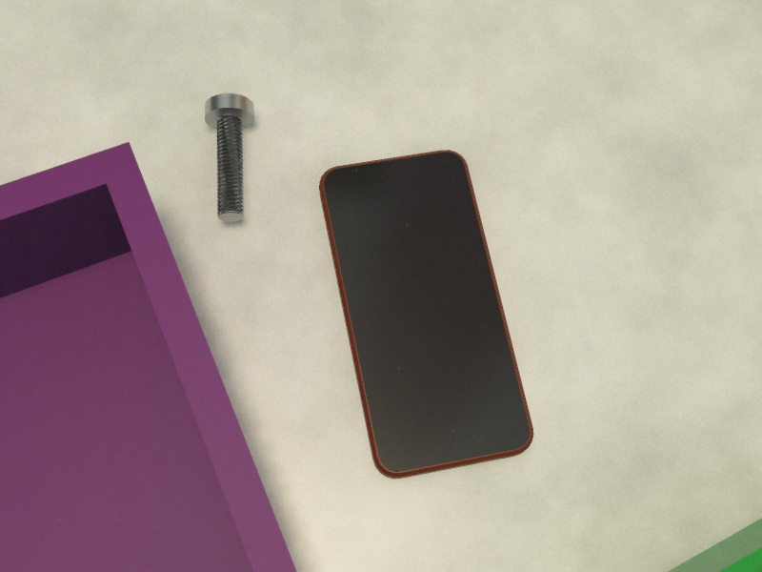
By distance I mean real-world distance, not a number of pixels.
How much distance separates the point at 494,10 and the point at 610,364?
0.19 m

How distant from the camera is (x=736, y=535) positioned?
0.44m

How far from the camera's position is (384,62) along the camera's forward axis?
51.3 cm

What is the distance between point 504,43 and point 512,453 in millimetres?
206

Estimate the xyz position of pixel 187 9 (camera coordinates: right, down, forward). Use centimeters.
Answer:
(-9.5, -13.6, 51.5)

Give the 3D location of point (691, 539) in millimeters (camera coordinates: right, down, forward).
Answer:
(133, 109, 449)

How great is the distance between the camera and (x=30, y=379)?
1.468ft

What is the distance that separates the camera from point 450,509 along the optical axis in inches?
17.55

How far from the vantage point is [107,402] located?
0.45m

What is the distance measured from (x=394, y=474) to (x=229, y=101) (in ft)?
0.60

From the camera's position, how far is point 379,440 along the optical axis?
44.5cm

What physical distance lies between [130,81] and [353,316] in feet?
0.52

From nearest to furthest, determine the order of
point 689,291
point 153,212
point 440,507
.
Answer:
point 153,212 → point 440,507 → point 689,291

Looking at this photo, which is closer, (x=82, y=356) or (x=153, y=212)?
(x=153, y=212)

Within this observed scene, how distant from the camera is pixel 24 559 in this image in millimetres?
424

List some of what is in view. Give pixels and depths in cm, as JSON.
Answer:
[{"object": "bolt", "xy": [230, 149], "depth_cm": 47.4}]

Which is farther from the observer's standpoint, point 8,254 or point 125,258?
point 125,258

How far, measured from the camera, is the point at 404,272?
47.0cm
